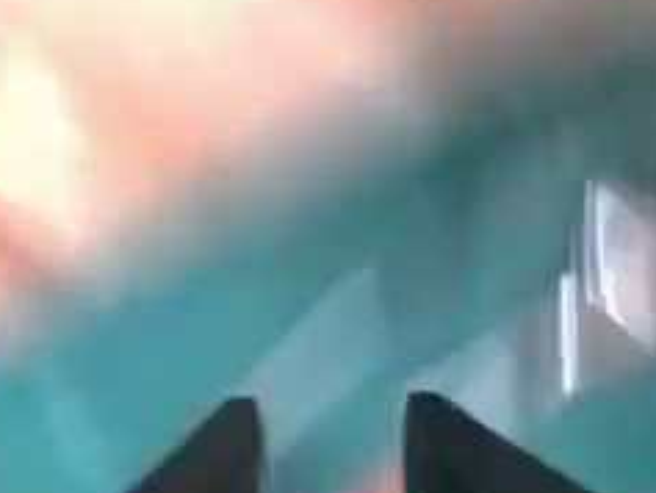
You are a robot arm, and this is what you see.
* **dist point (139, 272) to point (554, 483) (centimetres):** 14.8
* **point (554, 483) z distance from camera (centimetres):** 8.1
* **distance from point (621, 408) to point (112, 87) (centimetres):** 13.8
* **point (363, 37) depth (from camera) (centimetres):** 18.5
* **point (139, 272) camera depth (centimetres):** 21.3
